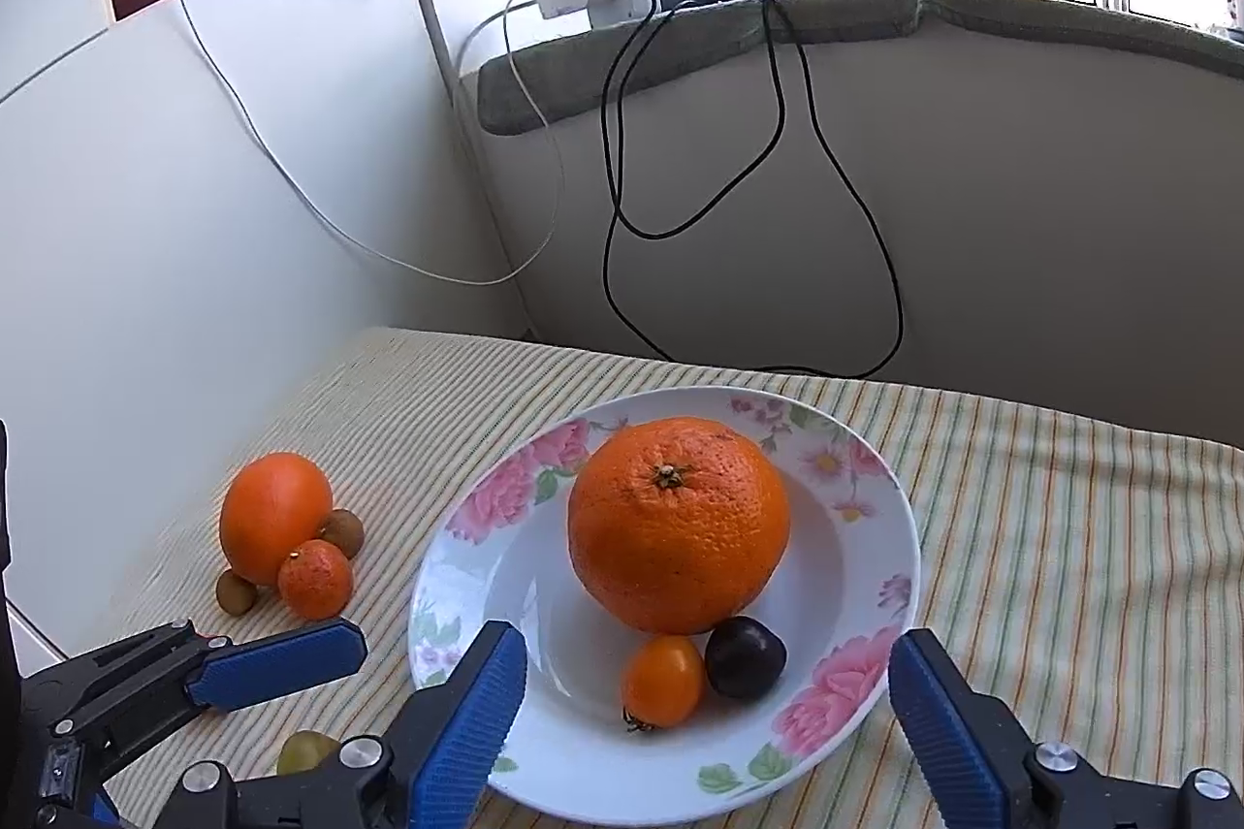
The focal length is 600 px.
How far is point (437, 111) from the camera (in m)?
0.48
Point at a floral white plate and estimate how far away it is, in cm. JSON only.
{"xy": [854, 565], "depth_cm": 19.0}
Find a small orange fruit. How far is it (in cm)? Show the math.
Location: (662, 679)
Opposite edges: (622, 682), (706, 682)
Span in the image = 706 - 622 = 84 px
True span: about 2.6 cm
Depth = focal length * true span / span in the image = 600 * 2.6 / 84 = 18.6 cm
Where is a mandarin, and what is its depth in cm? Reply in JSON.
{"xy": [316, 580], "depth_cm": 23.1}
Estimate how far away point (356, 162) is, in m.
0.43
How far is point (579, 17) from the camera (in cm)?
45.1
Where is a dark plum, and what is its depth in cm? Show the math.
Location: (745, 657)
Opposite edges: (724, 697), (761, 623)
Span in the image = sqrt((761 - 724)^2 + (697 - 623)^2) = 83 px
True span: about 2.5 cm
Depth = focal length * true span / span in the image = 600 * 2.5 / 83 = 18.1 cm
